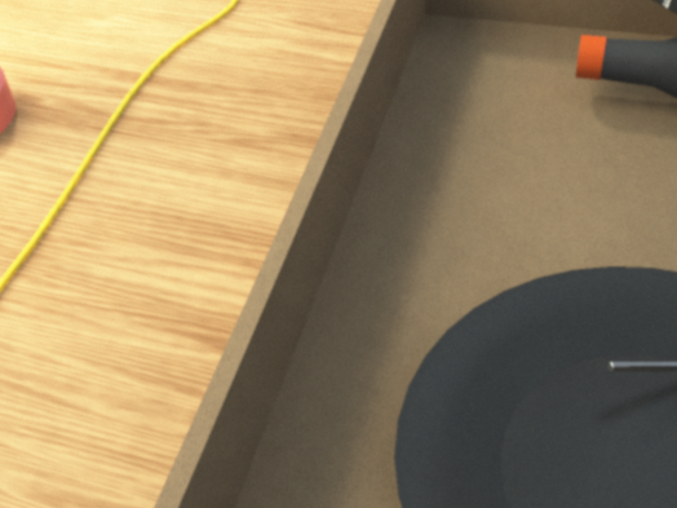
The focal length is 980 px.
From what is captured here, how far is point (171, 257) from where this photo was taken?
64.0 centimetres

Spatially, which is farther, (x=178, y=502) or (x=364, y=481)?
(x=364, y=481)

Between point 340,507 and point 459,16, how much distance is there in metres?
0.453

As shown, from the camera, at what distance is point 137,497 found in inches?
20.38

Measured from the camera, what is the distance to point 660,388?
534 millimetres

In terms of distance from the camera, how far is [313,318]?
591 millimetres

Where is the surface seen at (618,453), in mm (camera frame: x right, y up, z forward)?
(145, -103, 508)

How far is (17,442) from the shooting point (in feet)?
1.795

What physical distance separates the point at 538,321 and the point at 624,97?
237 millimetres

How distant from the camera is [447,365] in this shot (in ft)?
1.771

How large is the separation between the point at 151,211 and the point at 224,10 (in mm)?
240

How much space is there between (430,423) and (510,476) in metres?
0.049

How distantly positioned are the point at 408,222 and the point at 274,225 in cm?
9.0

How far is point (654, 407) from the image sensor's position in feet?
1.723

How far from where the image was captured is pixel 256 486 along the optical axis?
1.684ft

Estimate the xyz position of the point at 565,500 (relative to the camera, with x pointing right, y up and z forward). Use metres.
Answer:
(0.114, -0.124, 0.491)

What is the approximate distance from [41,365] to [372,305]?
0.202 metres

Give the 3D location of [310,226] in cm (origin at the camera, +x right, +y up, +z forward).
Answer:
(-1.6, 1.6, 56.8)

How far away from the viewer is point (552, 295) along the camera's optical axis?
0.570 meters
